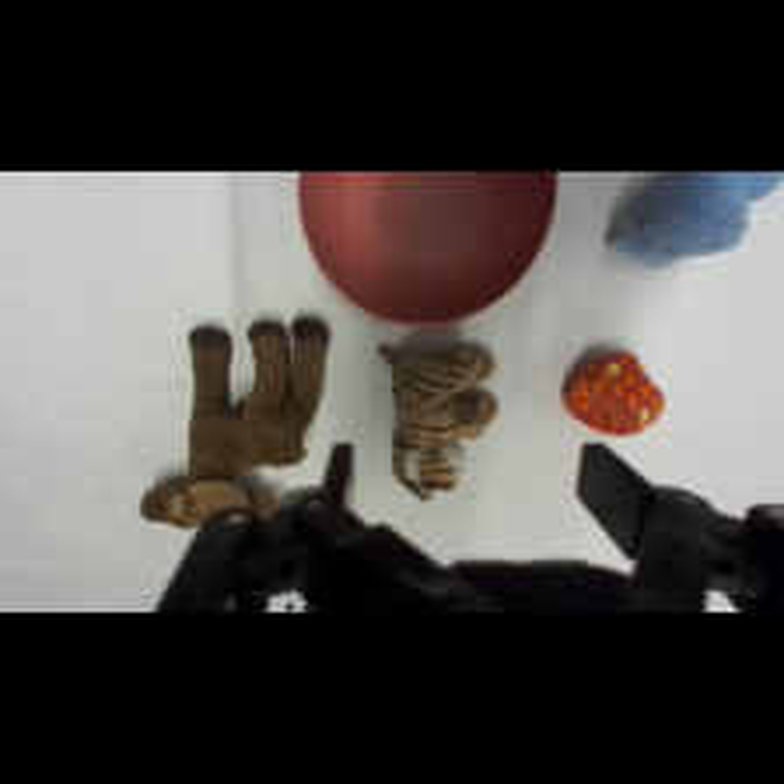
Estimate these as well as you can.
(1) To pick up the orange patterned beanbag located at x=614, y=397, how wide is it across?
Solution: Approximately 2.5 in
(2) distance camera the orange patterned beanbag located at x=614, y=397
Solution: Approximately 13.7 in
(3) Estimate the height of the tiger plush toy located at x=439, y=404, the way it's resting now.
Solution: Approximately 3.1 in
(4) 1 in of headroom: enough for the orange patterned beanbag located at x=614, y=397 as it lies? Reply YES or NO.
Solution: NO
